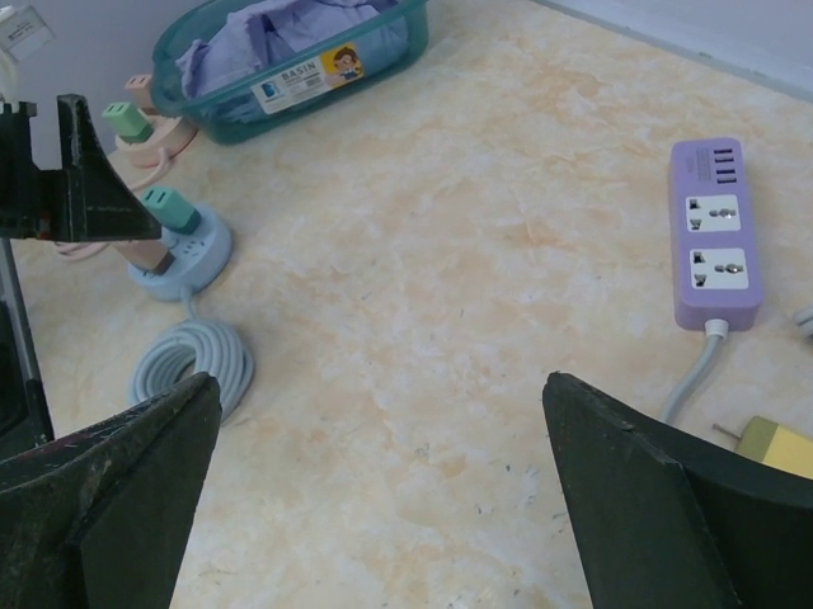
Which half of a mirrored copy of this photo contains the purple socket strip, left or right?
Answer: left
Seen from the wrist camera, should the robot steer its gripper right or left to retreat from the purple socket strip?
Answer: left
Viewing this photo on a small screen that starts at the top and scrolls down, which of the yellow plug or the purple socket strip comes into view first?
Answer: the purple socket strip
